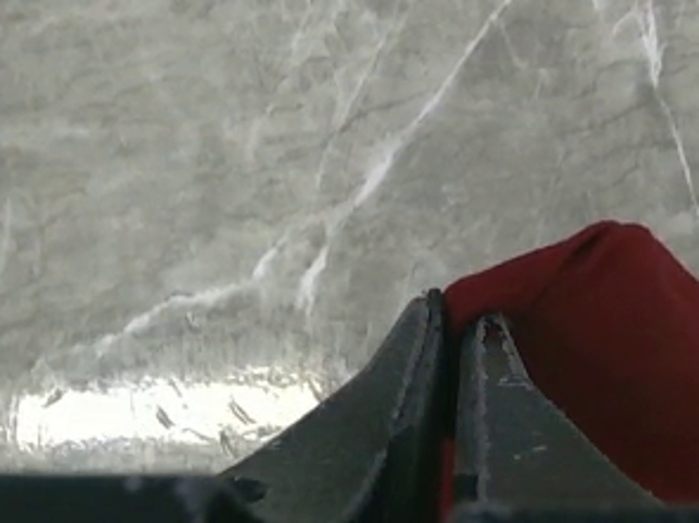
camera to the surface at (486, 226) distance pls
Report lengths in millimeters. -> Its depth is about 305 mm.
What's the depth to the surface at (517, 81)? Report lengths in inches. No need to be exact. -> Roughly 12 in from the viewpoint.
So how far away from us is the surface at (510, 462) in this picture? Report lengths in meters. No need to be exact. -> Roughly 0.08 m from the viewpoint.
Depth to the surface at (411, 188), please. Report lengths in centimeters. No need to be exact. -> It's 31 cm away.
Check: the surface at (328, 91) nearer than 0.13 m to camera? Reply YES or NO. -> NO
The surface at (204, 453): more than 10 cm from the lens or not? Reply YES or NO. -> YES
